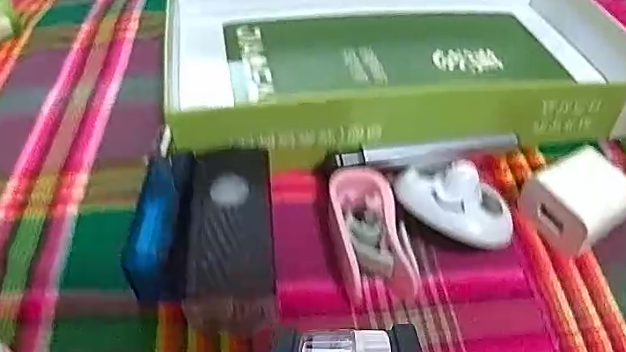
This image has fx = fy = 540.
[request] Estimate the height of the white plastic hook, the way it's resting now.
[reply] 26 millimeters
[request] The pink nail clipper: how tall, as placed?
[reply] 17 millimeters
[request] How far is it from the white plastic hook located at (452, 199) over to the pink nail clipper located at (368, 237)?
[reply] 31 millimeters
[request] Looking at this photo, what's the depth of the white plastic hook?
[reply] 178 millimeters
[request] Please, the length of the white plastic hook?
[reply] 43 millimeters
